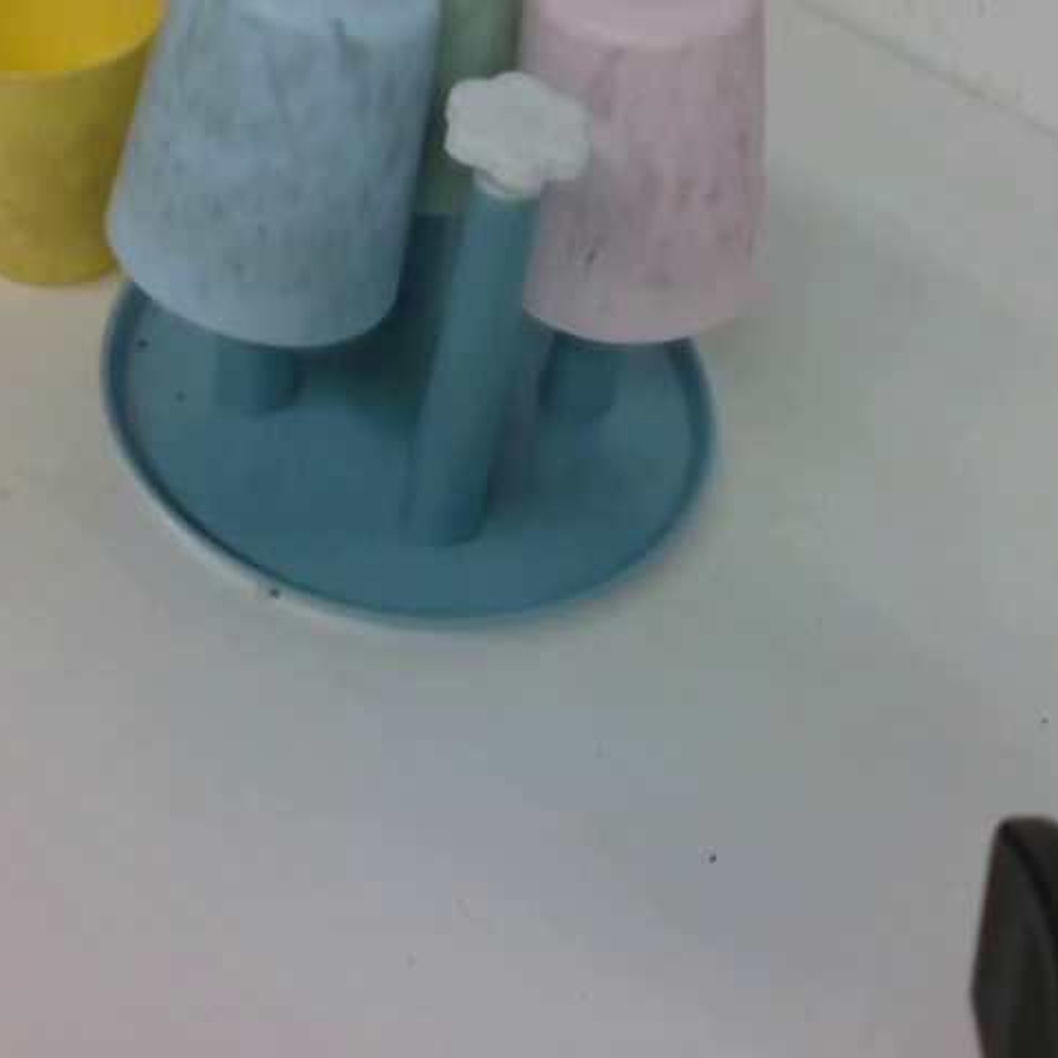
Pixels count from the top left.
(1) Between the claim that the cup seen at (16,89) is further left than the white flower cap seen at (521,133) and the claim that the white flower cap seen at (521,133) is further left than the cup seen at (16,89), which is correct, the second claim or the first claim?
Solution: the first claim
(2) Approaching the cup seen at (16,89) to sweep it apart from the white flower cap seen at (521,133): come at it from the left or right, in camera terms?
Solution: right
